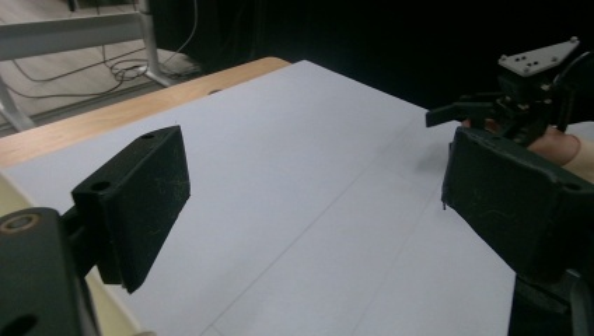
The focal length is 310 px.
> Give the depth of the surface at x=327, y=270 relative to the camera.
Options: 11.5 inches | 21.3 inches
11.5 inches
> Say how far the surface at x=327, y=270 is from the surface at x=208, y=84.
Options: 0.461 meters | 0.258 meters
0.461 meters
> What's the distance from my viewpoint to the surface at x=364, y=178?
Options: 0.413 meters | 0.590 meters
0.413 meters
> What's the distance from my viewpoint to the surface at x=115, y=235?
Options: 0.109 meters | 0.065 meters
0.065 meters
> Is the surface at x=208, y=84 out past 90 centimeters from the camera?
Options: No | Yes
No
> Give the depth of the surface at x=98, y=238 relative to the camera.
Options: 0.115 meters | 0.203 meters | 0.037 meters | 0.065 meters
0.065 meters
